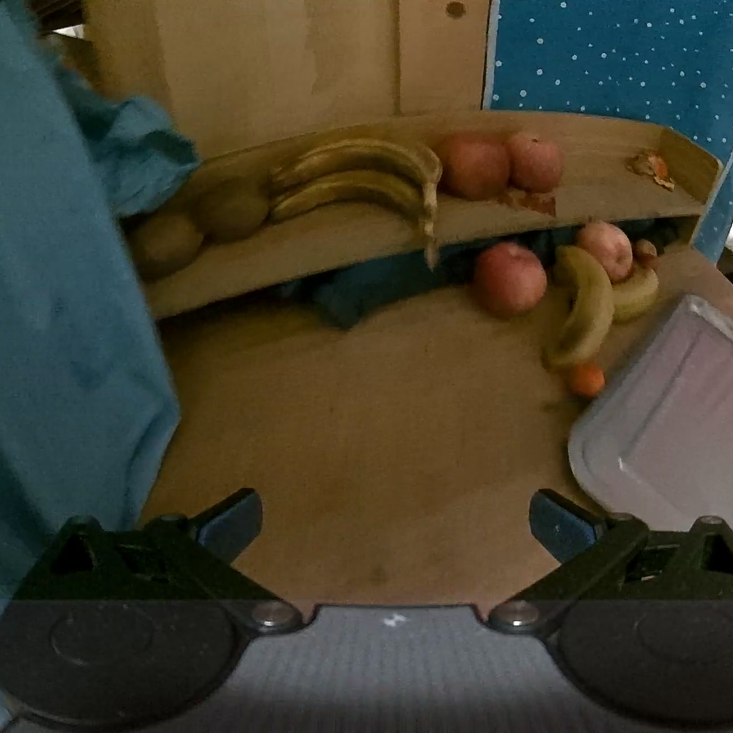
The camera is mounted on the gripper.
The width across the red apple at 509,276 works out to 6.5 cm.
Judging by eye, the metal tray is 29.7 cm from the camera.
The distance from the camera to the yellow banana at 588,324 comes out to 31.5 cm.
